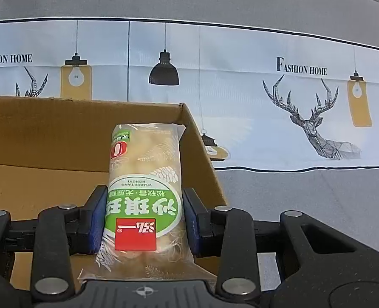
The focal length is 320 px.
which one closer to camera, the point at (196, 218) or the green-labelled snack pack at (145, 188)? The point at (196, 218)
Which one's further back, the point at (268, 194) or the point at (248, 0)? The point at (248, 0)
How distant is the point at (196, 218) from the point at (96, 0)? 537 mm
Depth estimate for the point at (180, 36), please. 575 mm
